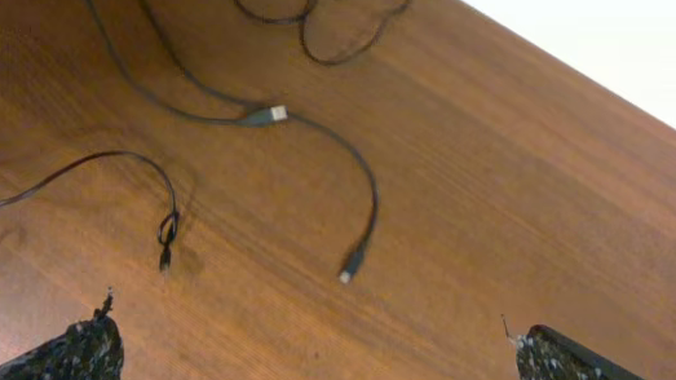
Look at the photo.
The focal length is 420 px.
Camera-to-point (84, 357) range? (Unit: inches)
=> 3.1 inches
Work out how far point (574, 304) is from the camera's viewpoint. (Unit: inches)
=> 16.1 inches
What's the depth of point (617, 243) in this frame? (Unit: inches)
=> 17.4 inches
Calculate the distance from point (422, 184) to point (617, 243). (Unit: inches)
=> 8.6 inches
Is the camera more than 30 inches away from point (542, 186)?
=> nope
